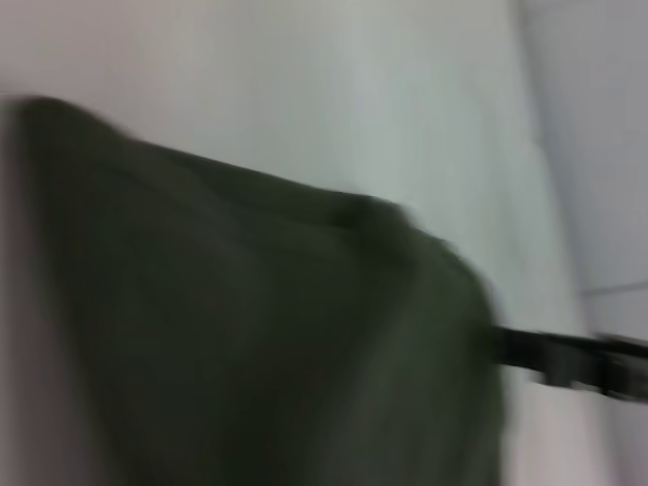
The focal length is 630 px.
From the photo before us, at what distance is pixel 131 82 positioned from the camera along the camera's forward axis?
0.237m

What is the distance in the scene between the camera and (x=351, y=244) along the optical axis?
322 mm

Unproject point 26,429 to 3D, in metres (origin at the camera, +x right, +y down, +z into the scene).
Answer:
(-0.082, 0.051, 0.173)

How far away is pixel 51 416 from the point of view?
180 millimetres

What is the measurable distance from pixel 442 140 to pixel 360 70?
0.127m

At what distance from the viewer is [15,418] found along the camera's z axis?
6.76 inches

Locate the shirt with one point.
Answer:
(253,333)

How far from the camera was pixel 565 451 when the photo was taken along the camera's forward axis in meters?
0.601

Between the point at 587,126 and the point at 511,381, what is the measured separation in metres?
0.425

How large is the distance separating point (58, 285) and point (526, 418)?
1.463 feet

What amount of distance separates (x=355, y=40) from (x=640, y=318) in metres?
0.535

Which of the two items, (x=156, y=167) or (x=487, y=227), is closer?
(x=156, y=167)

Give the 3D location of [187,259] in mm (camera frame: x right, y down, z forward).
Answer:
(-50, 6, 229)

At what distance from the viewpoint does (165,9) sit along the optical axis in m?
0.263

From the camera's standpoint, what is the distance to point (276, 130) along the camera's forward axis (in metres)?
0.311

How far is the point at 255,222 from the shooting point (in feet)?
0.894

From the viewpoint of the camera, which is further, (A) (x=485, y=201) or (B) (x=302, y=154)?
(A) (x=485, y=201)

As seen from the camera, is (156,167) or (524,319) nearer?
(156,167)
